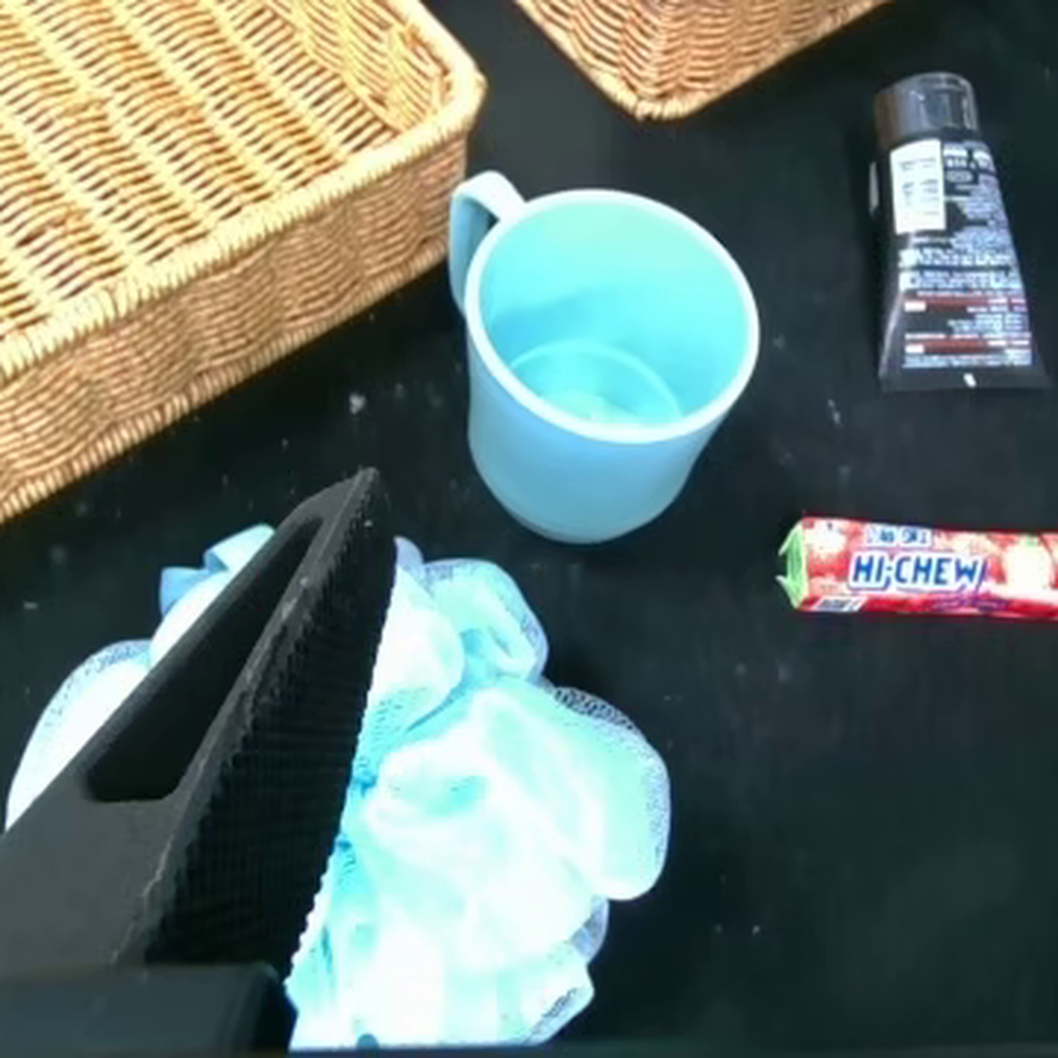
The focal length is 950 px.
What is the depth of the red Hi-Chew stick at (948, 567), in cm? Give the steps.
True span ≈ 3.0 cm
Endpoints: (947, 614), (950, 529)
Span in pixels = √((950 - 947)² + (614 - 529)²) = 85 px
Distance from the camera = focal length × true span / span in pixels = 950 × 3.0 / 85 = 33.5 cm
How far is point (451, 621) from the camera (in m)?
0.221
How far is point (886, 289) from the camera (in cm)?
38.2
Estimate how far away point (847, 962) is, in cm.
28.7
